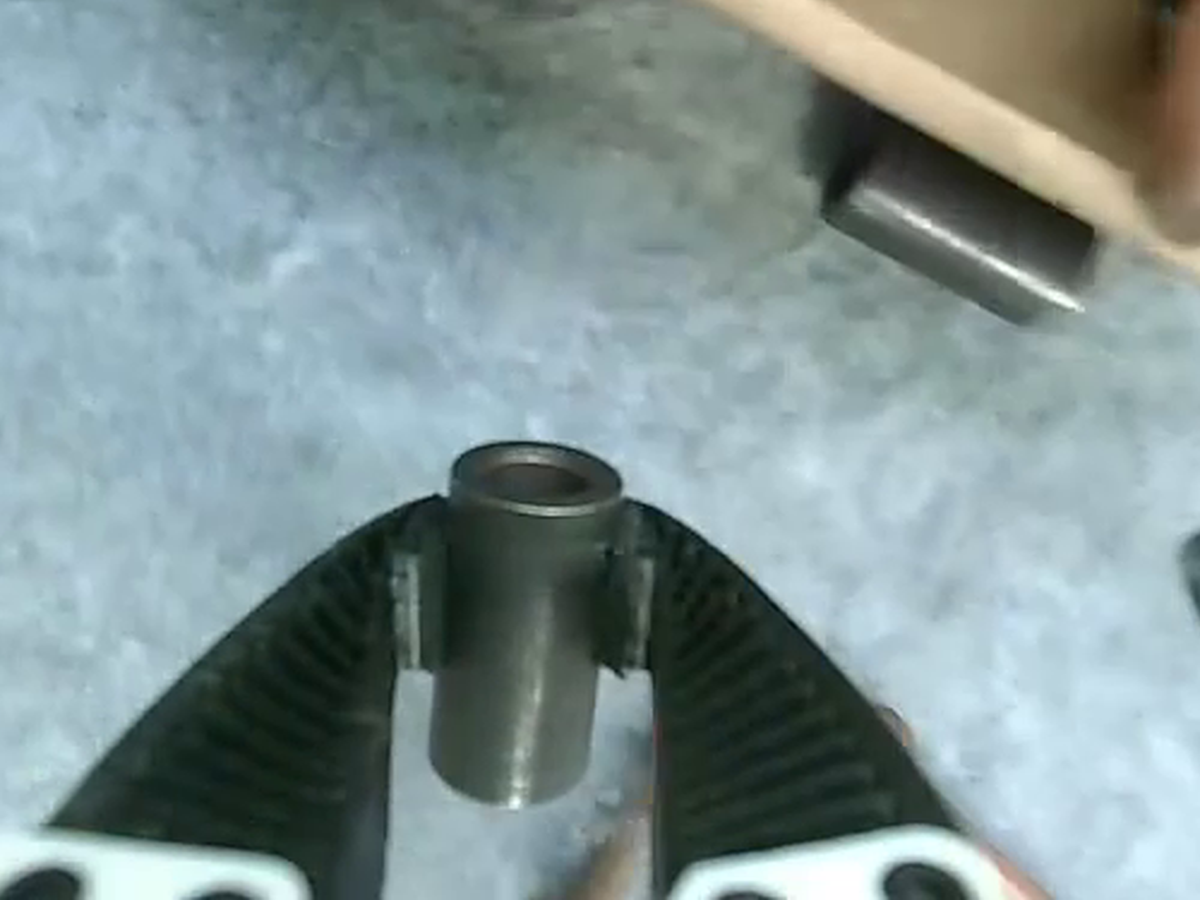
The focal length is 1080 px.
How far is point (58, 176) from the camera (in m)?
0.154
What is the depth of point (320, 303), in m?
0.160
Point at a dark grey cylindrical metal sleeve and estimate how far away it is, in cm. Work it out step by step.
Position in the image: (517, 687)
Opposite edges: (498, 805), (543, 445)
Apparent size = √((543 - 498)² + (805 - 445)²) = 363 px
Actual size ≈ 3.9 cm
Distance = focal length × actual size / apparent size = 1080 × 3.9 / 363 = 11.6 cm
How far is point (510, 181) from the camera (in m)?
0.153
